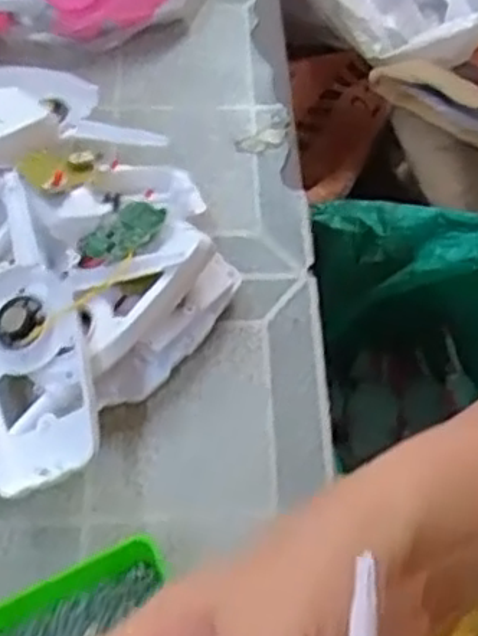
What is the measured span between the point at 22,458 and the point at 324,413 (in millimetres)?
151

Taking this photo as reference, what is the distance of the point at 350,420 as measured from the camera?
1.049 meters

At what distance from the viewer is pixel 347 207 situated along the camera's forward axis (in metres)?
0.859

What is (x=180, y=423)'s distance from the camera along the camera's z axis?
0.445m

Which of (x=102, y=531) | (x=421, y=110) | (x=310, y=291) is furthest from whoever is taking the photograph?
(x=421, y=110)

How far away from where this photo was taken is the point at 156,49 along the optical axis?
60.4cm

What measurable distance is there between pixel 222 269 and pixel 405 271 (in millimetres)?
429

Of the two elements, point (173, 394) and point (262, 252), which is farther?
point (262, 252)

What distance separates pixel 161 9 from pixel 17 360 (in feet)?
0.922

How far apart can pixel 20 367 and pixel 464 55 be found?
83.3 centimetres

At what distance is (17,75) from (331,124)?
27.19 inches

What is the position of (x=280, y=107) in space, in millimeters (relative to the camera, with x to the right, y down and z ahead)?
(27, -140, 558)

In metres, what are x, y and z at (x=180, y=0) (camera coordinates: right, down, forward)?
(-0.040, -0.221, 0.586)

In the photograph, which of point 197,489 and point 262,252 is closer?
point 197,489

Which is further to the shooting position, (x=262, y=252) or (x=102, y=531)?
(x=262, y=252)

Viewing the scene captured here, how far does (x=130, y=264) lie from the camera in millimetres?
435

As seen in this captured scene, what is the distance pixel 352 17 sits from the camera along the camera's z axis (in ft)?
3.325

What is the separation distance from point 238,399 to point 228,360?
0.076ft

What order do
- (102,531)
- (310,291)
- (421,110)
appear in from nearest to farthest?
(102,531), (310,291), (421,110)

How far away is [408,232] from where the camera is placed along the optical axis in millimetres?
852

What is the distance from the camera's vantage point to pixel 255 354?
0.463 m

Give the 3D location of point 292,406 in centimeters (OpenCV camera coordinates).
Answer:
(2.9, 4.6, 45.1)

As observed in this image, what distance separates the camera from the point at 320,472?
0.435 meters
